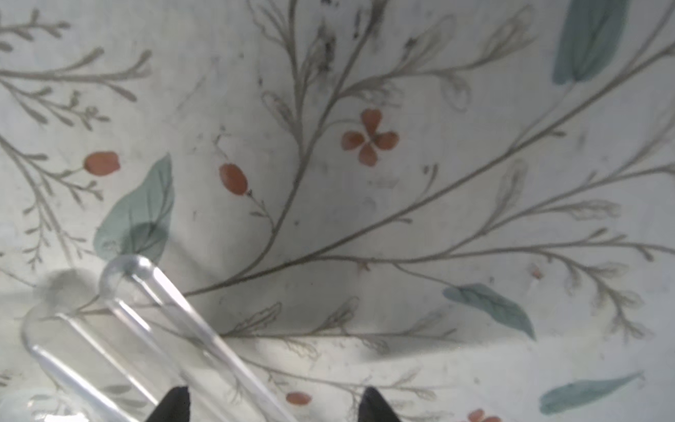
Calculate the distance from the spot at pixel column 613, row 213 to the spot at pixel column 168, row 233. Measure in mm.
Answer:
about 114mm
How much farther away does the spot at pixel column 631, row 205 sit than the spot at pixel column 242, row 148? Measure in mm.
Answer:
about 26mm
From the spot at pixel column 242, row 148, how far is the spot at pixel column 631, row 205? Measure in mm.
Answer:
about 99mm
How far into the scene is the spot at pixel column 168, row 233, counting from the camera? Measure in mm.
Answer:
about 81mm
